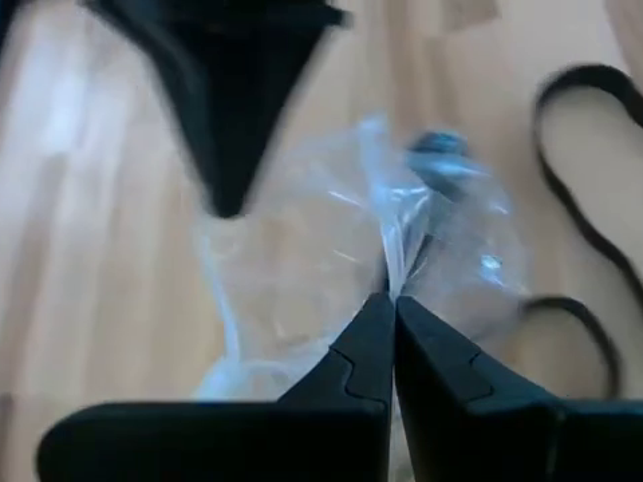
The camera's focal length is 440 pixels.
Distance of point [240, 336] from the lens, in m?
0.224
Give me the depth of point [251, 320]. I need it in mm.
224
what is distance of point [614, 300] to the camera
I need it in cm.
15.7
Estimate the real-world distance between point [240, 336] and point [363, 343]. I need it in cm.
15.8
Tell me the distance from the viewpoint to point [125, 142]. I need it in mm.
323
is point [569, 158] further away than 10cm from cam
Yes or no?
Yes
